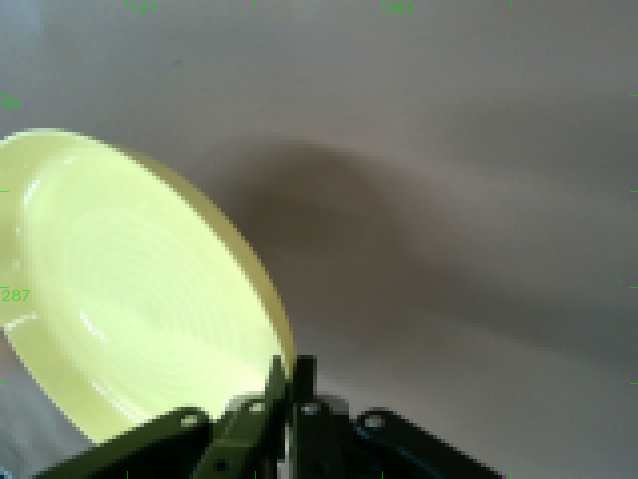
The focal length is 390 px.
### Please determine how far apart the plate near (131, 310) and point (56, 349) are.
about 2.8 in

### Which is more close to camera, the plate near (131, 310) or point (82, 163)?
point (82, 163)

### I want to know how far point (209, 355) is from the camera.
about 7.1 in

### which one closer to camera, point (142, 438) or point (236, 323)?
point (142, 438)

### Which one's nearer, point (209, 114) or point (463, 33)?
point (463, 33)

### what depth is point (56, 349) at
about 8.7 in

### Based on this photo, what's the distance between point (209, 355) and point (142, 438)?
about 3.1 in

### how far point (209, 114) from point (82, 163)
about 4.5 in

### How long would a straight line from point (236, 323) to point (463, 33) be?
about 6.8 in

